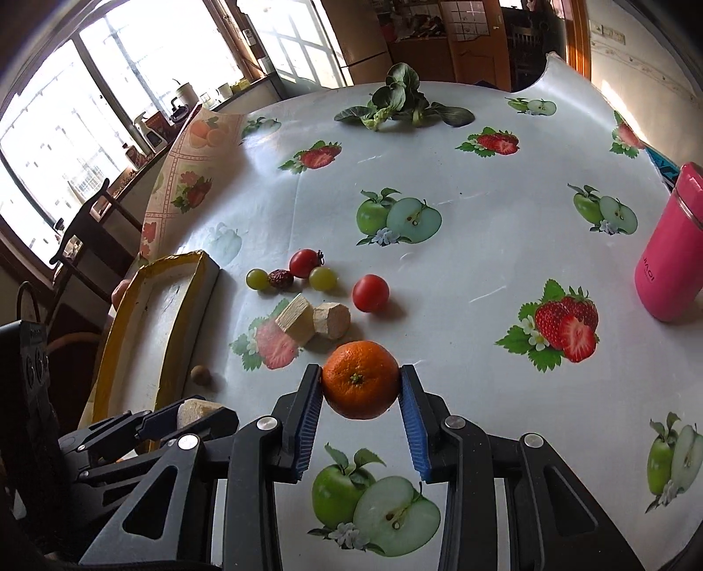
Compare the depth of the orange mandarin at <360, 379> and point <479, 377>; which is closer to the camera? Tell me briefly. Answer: The orange mandarin at <360, 379> is closer.
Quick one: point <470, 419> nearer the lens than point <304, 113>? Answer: yes
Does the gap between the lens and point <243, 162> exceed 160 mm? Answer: yes
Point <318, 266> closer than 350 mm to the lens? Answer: yes
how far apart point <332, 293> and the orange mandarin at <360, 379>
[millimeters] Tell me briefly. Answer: About 158 mm apart.
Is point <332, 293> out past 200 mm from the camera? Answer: yes
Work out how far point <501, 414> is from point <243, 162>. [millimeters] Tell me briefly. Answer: They're about 503 mm apart.
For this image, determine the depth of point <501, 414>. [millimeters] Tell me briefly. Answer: Looks like 152 mm.
